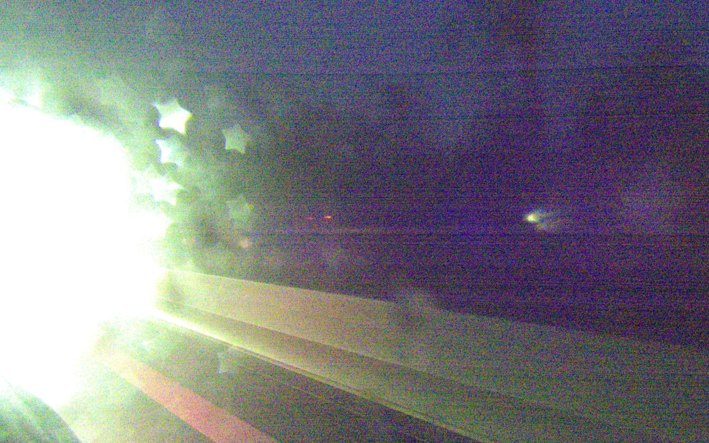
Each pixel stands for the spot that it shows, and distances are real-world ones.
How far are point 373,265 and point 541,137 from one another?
31.7m

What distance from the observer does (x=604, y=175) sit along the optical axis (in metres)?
27.3

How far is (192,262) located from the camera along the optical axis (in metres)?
6.87

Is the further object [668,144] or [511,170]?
[511,170]

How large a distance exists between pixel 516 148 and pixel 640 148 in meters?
8.11

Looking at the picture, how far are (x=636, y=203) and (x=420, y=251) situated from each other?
27.5 metres

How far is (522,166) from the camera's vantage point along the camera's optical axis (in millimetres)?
33176

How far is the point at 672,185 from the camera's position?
2493 cm

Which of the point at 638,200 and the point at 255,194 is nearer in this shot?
the point at 255,194

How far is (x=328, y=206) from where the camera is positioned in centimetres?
5451

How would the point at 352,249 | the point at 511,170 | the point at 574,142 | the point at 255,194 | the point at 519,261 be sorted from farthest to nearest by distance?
the point at 511,170
the point at 574,142
the point at 352,249
the point at 519,261
the point at 255,194

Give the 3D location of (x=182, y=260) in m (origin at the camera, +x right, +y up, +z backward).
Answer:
(-3.21, -0.71, -7.16)

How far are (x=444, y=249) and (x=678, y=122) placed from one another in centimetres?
3040

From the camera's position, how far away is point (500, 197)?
3419cm

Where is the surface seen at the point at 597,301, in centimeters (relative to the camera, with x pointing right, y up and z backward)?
(180, -57, -289)

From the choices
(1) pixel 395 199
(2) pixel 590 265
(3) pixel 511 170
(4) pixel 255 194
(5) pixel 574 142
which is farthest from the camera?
(1) pixel 395 199

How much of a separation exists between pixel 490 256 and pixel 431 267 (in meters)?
0.59

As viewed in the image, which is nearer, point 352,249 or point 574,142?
point 352,249

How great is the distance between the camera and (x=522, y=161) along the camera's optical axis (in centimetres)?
3306

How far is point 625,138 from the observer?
26242 millimetres

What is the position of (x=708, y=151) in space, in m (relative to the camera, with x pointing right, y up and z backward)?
(23.76, 4.54, -26.26)

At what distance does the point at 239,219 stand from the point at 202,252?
58.9 m

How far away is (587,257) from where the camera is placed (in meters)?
3.48
